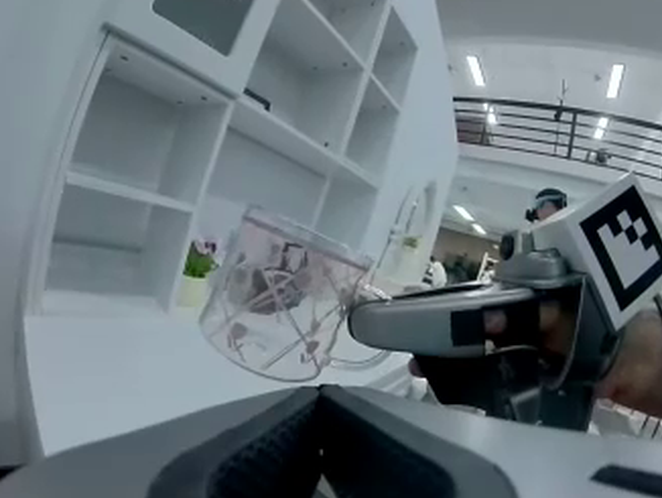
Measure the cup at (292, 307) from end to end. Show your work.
Physical span: about 7.6 cm
Opposite edges: (216, 272), (340, 329)
Span in pixels = sqrt((340 - 216)^2 + (329 - 272)^2) = 136 px
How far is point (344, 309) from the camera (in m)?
0.17
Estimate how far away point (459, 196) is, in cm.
493.9
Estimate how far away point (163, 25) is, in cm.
45.1
